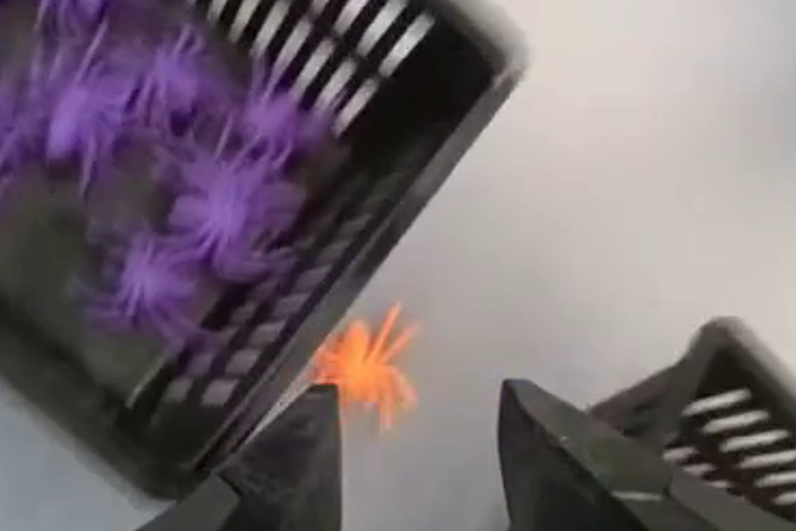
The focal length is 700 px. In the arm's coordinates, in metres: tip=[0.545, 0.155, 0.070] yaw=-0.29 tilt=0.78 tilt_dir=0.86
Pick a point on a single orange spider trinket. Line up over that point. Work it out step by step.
Single orange spider trinket: pixel (366, 364)
Spot straight below the gripper: (289, 471)
Gap right in the image ≈ 0.019 m
Gap up in the image ≈ 0.028 m
Image right, in the arm's axes = (cos(yaw), sin(yaw)) = (cos(-0.29), sin(-0.29)) = (0.958, -0.286)
Image up, in the arm's axes = (-sin(yaw), cos(yaw)) = (0.286, 0.958)
Move = gap right * image right + gap up * image up = 0.019 * (0.958, -0.286) + 0.028 * (0.286, 0.958) = (0.026, 0.021) m
Goal = tip + move = (0.545, 0.155) + (0.026, 0.021) = (0.571, 0.176) m
Distance to move = sqrt(0.026^2 + 0.021^2) = 0.033 m
Lined up before moving (within 0.02 m)? 0.033 >= 0.02, so no
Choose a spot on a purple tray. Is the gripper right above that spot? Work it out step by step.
Purple tray: pixel (69, 177)
Spot straight below the gripper: (289, 471)
Gap right in the image ≈ -0.058 m
Gap up in the image ≈ 0.064 m
Image right, in the arm's axes = (cos(yaw), sin(yaw)) = (cos(-0.29), sin(-0.29)) = (0.958, -0.286)
Image up, in the arm's axes = (-sin(yaw), cos(yaw)) = (0.286, 0.958)
Move = gap right * image right + gap up * image up = -0.058 * (0.958, -0.286) + 0.064 * (0.286, 0.958) = (-0.037, 0.078) m
Goal = tip + move = (0.545, 0.155) + (-0.037, 0.078) = (0.508, 0.233) m
Distance to move = sqrt((-0.037)^2 + 0.078^2) = 0.086 m
Lined up (within 0.02 m)? 0.086 >= 0.02, so no
